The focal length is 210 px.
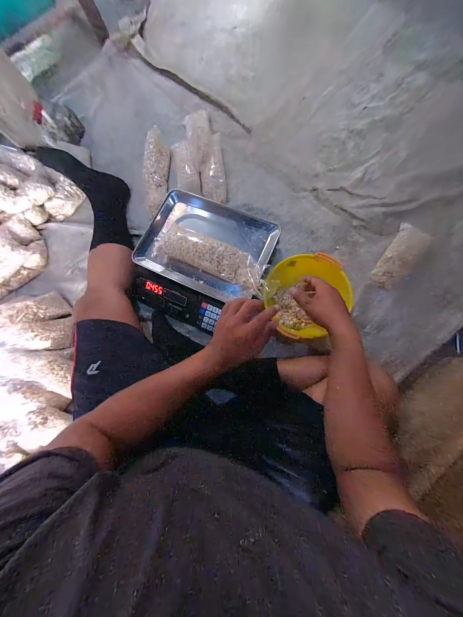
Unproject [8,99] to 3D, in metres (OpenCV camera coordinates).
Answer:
(-0.722, -0.677, 0.682)

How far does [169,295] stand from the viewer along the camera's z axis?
57.7 cm

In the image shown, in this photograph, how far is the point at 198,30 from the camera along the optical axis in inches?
34.98

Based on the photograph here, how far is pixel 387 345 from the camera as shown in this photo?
0.56 meters

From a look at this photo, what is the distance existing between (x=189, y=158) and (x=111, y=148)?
0.33 m

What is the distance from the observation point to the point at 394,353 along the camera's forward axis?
1.806ft

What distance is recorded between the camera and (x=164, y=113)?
79.3cm

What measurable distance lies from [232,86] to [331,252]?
77.6cm

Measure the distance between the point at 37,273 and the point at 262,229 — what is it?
74.3 centimetres

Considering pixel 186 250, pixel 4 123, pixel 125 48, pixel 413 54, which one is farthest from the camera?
pixel 125 48

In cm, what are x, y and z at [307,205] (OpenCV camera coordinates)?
(24.2, -33.0, 67.3)

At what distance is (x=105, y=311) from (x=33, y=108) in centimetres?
84.4

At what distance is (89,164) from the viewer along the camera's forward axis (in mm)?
753

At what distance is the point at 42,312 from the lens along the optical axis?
1.971 feet

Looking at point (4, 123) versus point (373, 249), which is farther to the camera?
point (4, 123)

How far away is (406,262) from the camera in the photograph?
0.57 meters

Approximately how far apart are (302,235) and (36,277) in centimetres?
87.0

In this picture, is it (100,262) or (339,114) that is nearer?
(100,262)

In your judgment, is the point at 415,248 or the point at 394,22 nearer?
the point at 415,248

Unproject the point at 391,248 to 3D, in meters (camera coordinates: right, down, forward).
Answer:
(0.458, -0.172, 0.601)

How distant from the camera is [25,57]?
92.5 cm

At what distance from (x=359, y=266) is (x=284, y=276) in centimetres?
22.4

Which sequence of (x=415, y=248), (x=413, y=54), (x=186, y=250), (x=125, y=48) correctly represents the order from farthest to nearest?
(x=125, y=48), (x=413, y=54), (x=415, y=248), (x=186, y=250)
